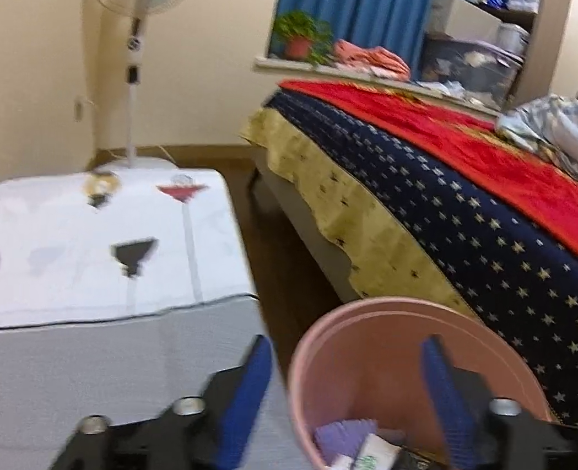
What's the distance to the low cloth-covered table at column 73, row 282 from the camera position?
It's roughly 30.4 cm from the lens.
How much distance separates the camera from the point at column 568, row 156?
60.7 cm or so.
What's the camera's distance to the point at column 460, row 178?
38.0 cm or so.
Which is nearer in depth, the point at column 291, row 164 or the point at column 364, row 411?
Should be the point at column 364, row 411.
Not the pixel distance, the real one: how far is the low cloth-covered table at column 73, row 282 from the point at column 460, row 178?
Best guess: 46.2 cm.
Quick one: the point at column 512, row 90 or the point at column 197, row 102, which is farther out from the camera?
The point at column 512, row 90 is deeper.
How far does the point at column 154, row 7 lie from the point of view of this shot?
97.1 cm from the camera.
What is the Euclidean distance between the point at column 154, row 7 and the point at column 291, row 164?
My estimate is 85.2 cm.
